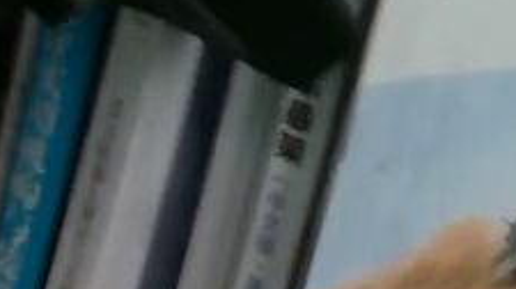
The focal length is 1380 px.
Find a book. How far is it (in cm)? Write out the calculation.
Position in the image: (143, 157)
Edges: (60, 240), (177, 272)
Size in pixels = √((177 - 60)² + (272 - 240)²) = 121 px
Physical size ≈ 3.4 cm
Depth = focal length · physical size / size in pixels = 1380 · 3.4 / 121 = 38.8 cm
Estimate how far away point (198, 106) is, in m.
0.375
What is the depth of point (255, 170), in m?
0.365
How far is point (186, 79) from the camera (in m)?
0.369
